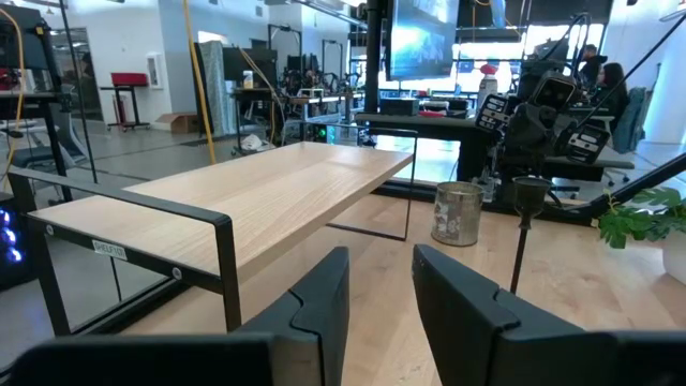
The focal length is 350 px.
1. To grab the black holder at (532, 187), do I steer left or right?
A: right
B: left
A
2. fingertips to the black holder at (532, 187), forward component along the approach axis only?
A: 7.4 inches
B: 4.8 inches
A
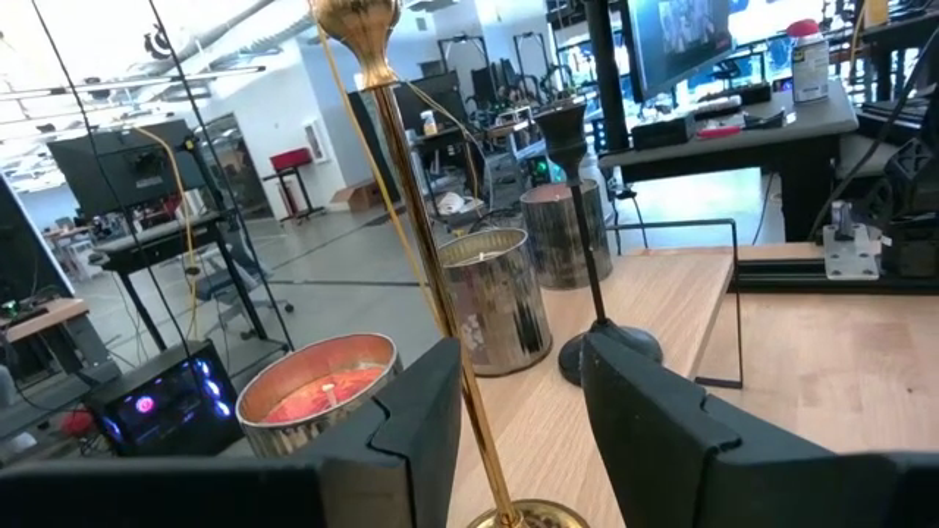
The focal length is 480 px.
3. To grab the black holder at (559, 122), do I steer left or right?
A: right
B: left
A
4. fingertips to the gold stem at (490, 455), forward component along the approach axis only?
A: 1.8 inches
B: 1.1 inches
A
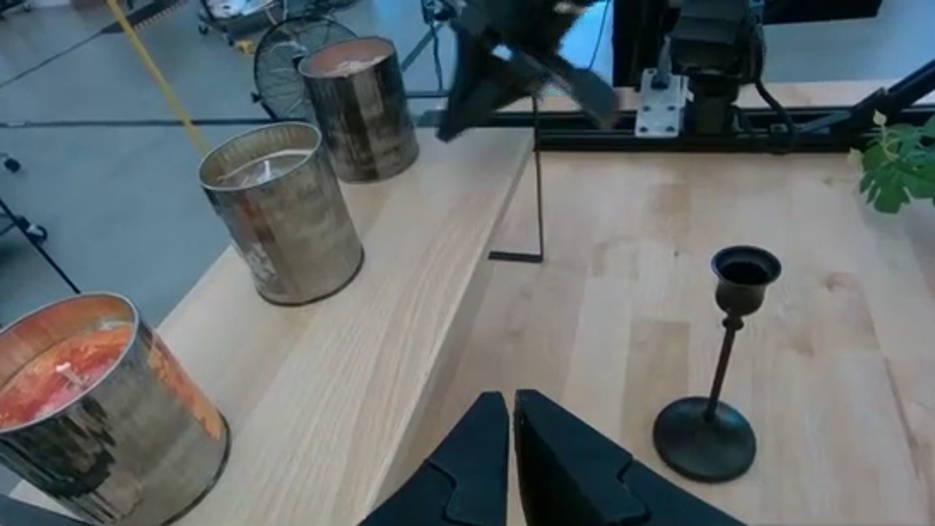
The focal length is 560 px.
5. To grab the black candle stick holder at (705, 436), do I steer left or right?
A: left
B: right
B
6. fingertips to the black candle stick holder, forward component along the approach axis only?
A: 9.5 inches
B: 4.5 inches
C: 20.0 inches
A
